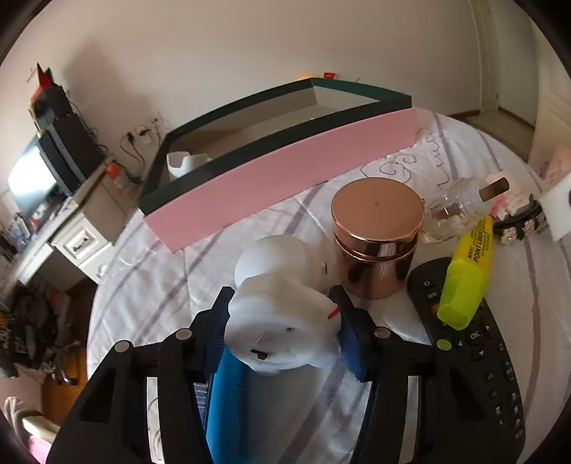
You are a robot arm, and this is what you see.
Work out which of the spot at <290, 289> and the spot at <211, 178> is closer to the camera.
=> the spot at <290, 289>
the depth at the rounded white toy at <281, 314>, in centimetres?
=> 7 cm
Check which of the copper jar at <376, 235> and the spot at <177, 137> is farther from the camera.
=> the spot at <177, 137>
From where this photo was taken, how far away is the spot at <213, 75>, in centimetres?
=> 92 cm
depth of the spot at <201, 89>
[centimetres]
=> 95 cm
